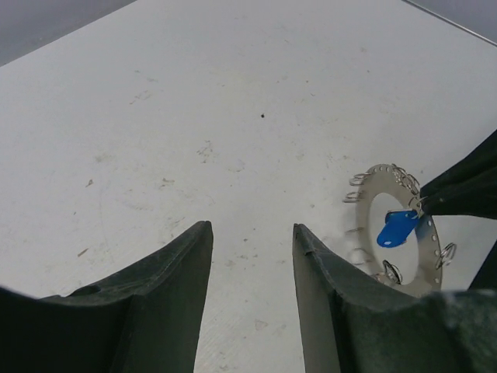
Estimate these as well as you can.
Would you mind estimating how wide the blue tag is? approx. 2.0 cm
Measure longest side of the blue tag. approx. 3.3 cm
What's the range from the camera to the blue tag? approx. 25.6 cm
